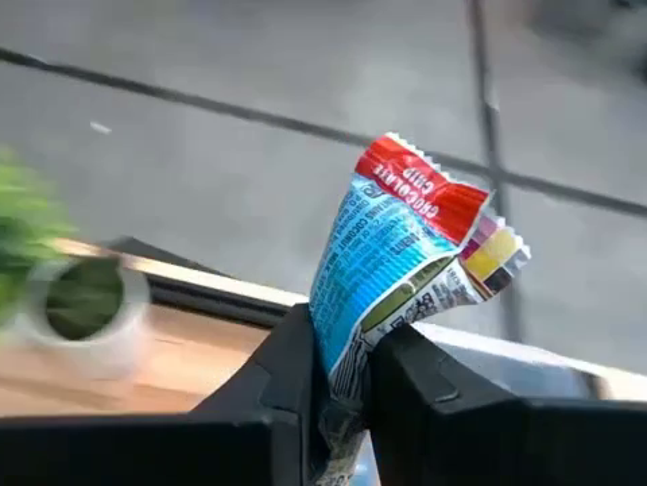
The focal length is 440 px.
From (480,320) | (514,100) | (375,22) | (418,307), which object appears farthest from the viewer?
(375,22)

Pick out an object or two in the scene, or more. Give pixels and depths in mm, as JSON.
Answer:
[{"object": "blue bar", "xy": [401, 263], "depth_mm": 81}]

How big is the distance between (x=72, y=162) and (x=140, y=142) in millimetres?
256

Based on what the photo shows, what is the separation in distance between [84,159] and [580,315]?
5.717ft

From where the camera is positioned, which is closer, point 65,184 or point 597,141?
point 65,184

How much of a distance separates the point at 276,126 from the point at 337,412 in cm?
181.6

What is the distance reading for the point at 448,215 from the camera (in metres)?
0.088

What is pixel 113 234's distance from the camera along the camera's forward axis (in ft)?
4.522

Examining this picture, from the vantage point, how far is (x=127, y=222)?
141.5cm

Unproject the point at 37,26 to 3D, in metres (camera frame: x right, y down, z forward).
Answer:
(-1.336, -1.009, 1.928)

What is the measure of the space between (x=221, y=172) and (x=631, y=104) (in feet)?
6.592

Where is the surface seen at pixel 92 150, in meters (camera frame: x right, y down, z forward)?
(-0.861, -0.343, 1.561)

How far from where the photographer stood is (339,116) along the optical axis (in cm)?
188.5

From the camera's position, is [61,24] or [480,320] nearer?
[480,320]

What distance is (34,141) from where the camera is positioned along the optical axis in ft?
5.034

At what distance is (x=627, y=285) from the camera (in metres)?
1.504

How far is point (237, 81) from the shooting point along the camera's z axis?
1.922 metres

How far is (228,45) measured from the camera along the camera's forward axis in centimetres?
207.5
